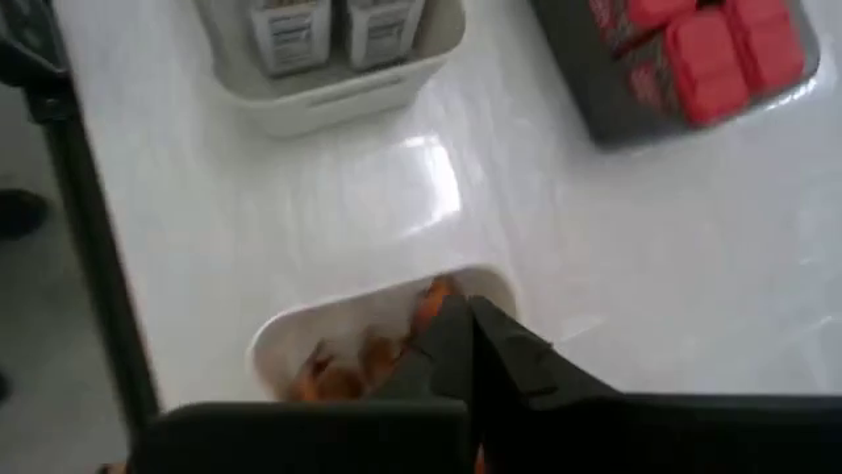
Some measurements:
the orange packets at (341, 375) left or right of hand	Left.
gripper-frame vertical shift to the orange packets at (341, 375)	4.5 in down.
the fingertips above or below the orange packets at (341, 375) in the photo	Above.
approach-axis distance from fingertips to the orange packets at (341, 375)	4.6 in.
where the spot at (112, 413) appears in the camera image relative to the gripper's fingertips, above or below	Below.
